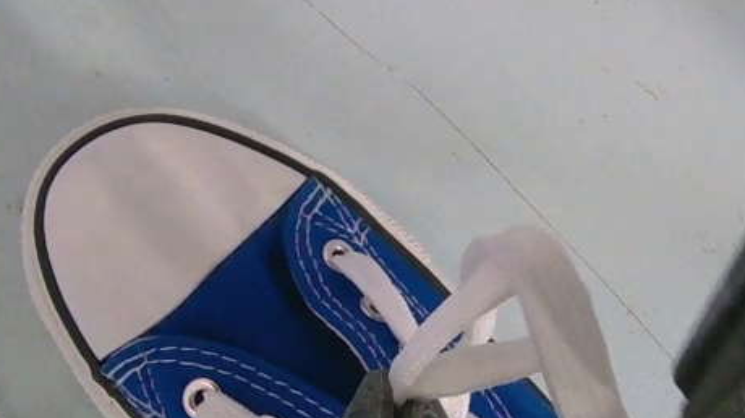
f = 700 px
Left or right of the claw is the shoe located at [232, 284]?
Hmm, left.

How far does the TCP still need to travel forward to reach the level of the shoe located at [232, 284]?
Around 3.0 cm to go.

